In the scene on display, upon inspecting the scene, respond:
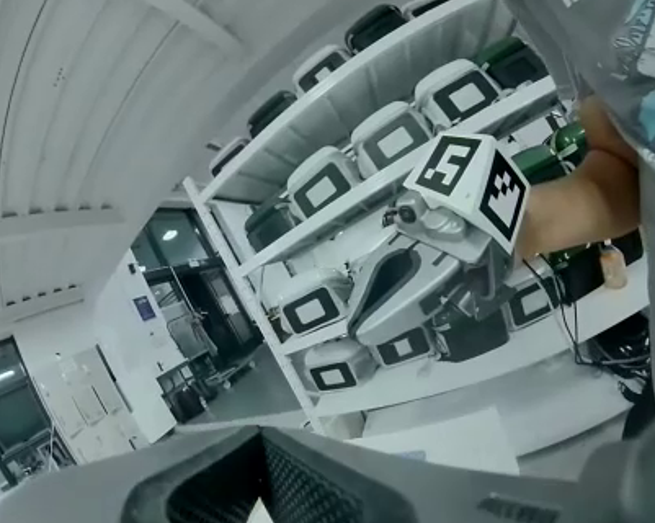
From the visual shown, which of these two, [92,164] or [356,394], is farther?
[92,164]

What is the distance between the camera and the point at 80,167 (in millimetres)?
1344

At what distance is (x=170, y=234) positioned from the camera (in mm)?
5420

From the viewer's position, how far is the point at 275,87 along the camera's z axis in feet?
11.670

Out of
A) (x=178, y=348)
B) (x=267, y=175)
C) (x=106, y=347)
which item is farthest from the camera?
(x=178, y=348)

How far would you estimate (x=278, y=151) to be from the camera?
1.203 meters

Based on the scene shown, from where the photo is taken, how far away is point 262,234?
4.123ft

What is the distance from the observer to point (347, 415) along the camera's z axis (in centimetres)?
146.1

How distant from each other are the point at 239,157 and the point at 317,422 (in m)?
1.306

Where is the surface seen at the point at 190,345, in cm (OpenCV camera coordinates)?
(-269.7, 164.2, 418.2)

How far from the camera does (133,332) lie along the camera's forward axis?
119.73 inches

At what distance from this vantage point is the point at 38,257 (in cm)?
155.8

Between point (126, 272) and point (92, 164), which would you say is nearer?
point (92, 164)

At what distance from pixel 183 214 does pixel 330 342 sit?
6637 mm

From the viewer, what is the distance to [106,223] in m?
1.842

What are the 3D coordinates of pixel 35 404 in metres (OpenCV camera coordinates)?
(-3.728, 1.734, 1.391)

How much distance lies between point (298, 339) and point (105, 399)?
306.3 centimetres

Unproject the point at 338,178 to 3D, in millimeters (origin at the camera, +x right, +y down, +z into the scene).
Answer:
(54, -339, 1041)

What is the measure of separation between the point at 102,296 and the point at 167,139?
3.004 meters

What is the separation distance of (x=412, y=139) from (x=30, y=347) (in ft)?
14.365

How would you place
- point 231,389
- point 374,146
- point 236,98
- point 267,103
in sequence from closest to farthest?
1. point 374,146
2. point 267,103
3. point 236,98
4. point 231,389

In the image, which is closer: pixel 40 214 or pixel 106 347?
pixel 40 214

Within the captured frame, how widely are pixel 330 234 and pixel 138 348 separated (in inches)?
141.40
